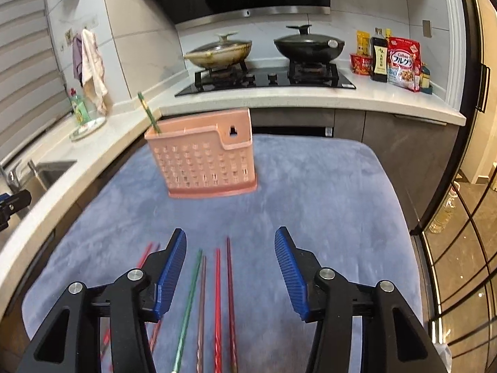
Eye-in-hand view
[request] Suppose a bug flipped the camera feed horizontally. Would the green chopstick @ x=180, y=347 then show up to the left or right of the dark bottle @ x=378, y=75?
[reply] Right.
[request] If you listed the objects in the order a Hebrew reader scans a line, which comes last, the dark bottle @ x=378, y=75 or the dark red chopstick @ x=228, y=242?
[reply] The dark red chopstick.
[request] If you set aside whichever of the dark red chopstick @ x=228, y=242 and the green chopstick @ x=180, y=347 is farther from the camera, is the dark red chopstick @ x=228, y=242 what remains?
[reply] No.
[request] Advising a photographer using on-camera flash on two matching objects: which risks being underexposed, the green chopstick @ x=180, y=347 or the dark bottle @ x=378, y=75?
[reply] The dark bottle.
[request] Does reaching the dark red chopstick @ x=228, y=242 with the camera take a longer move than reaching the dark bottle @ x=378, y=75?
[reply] No.
